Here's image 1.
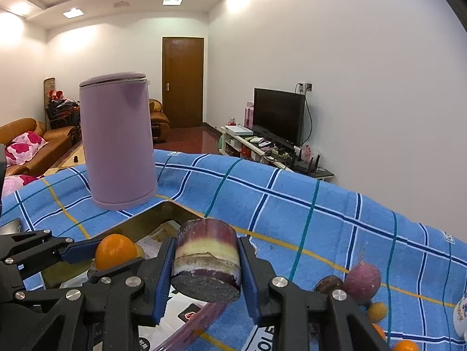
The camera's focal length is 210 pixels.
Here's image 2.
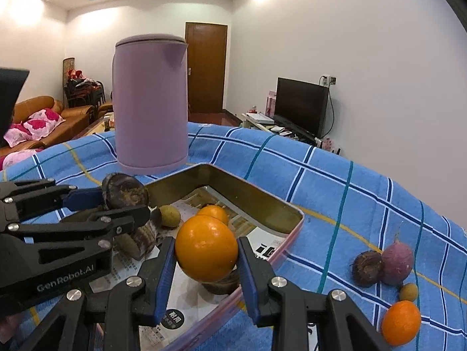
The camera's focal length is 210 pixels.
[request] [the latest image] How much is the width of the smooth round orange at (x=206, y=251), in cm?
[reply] 3.7 centimetres
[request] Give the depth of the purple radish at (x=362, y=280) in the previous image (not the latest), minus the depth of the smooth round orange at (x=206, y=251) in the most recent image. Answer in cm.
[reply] 5.8 centimetres
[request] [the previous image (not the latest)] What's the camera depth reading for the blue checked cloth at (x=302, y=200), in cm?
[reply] 29.4 centimetres
